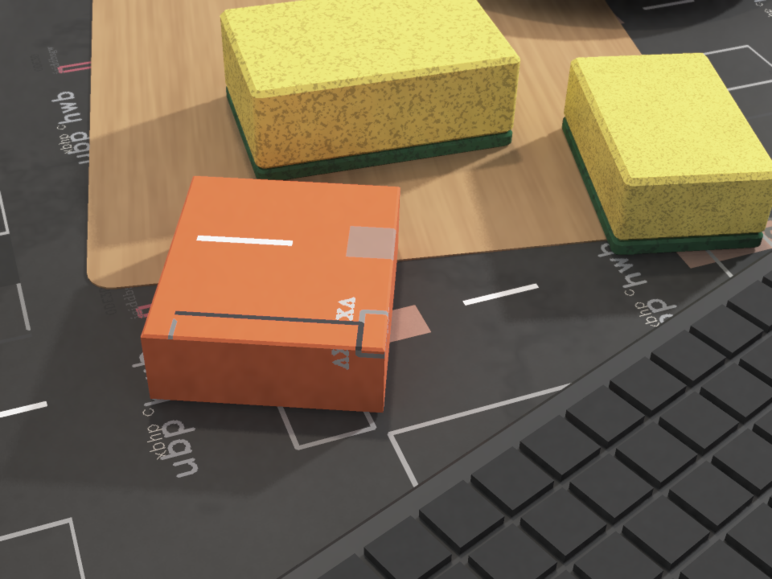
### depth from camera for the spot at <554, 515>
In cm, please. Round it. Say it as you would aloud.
thirty-one centimetres

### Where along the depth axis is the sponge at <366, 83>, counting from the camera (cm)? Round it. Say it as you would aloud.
forty-three centimetres

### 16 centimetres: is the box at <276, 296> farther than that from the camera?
yes

